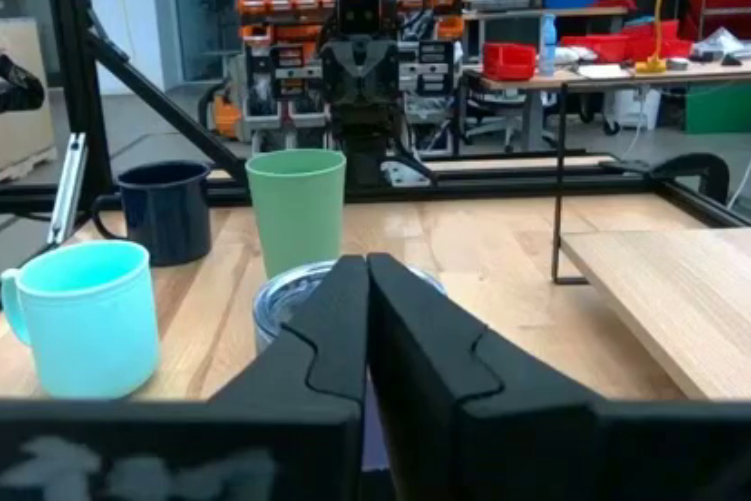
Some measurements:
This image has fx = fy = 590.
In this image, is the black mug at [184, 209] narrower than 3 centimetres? no
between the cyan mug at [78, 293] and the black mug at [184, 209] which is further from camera the black mug
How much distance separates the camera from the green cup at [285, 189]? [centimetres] roughly 46.6 centimetres
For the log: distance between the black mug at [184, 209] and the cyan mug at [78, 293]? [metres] roughly 0.241 metres
